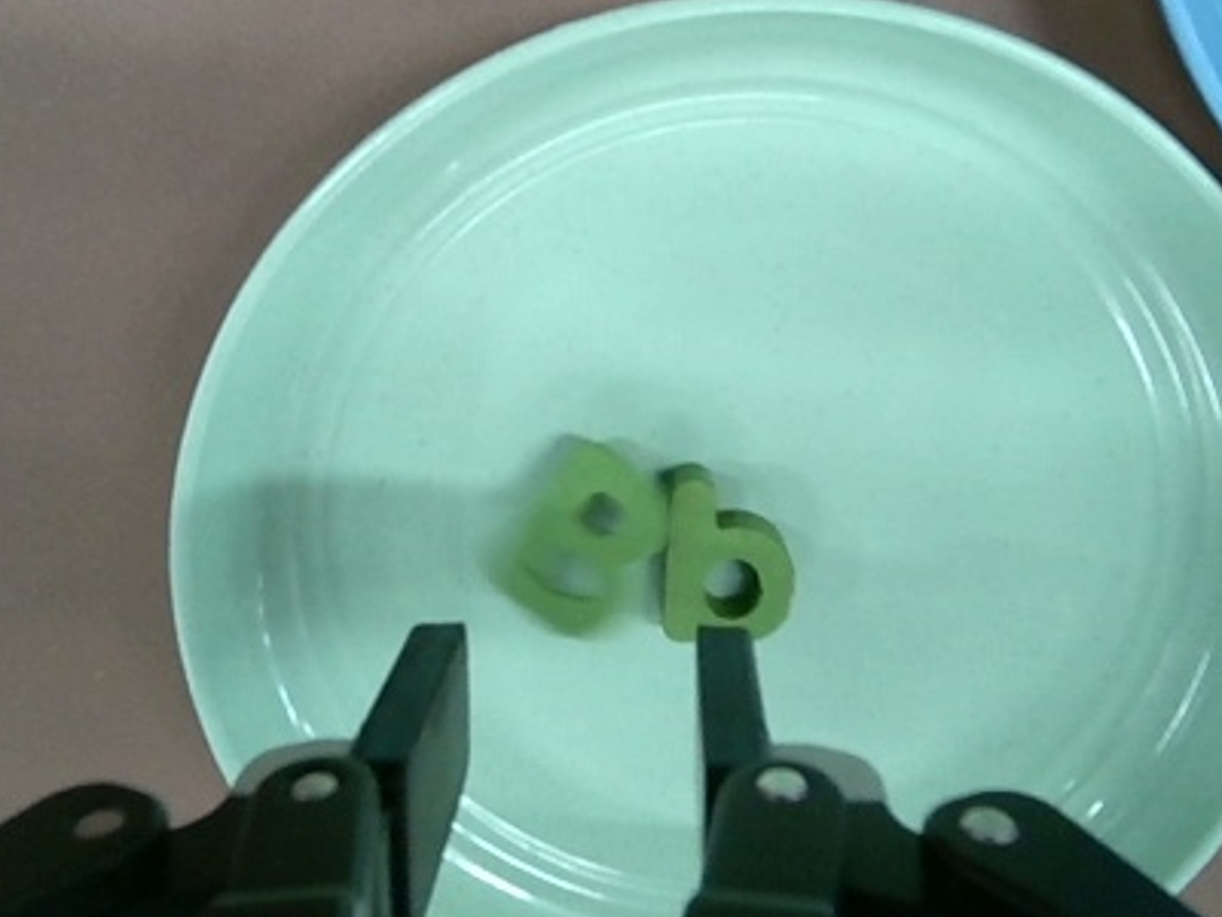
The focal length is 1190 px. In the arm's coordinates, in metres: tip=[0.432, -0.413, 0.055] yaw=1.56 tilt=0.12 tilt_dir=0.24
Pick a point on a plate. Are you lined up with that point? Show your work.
Plate: pixel (847, 255)
Going straight down, the gripper lands at: (585, 575)
Offset right in the picture ~ 0.047 m
Offset up in the picture ~ 0.057 m
Picture right, in the arm's axes = (cos(yaw), sin(yaw)) = (cos(1.56), sin(1.56)) = (0.011, 1.000)
Picture up, in the arm's axes = (-sin(yaw), cos(yaw)) = (-1.000, 0.011)
Move = offset right * picture right + offset up * picture up = 0.047 * (0.011, 1.000) + 0.057 * (-1.000, 0.011) = (-0.056, 0.048) m
New position = tip + move = (0.432, -0.413) + (-0.056, 0.048) = (0.376, -0.365) m
Length of the move = sqrt((-0.056)**2 + 0.048**2) = 0.074 m
Lined up (within 0.02 m)? 0.074 >= 0.02, so no
